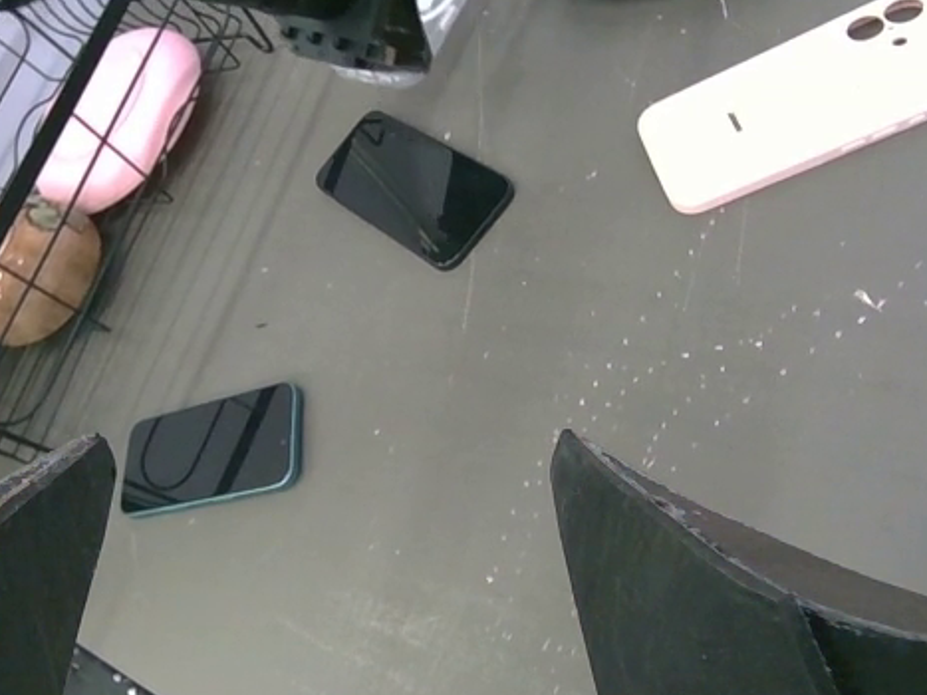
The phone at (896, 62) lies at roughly 15.1 in from the camera.
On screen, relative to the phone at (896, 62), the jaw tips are lower.
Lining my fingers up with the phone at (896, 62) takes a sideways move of 10.9 in right.
